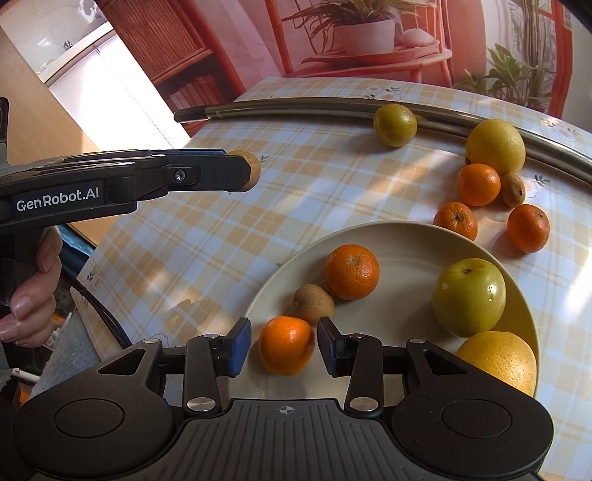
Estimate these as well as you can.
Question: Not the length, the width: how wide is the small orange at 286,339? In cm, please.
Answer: 3.0

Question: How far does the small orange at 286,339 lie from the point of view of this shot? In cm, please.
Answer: 13.7

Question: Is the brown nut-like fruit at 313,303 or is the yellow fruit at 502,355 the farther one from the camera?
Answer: brown nut-like fruit

